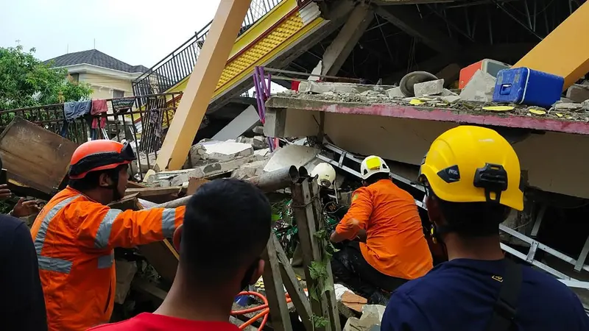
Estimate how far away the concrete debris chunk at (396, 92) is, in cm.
574.2
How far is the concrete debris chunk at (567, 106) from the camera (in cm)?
374.4
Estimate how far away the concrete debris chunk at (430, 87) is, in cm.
496.9
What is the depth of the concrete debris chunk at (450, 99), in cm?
439.5
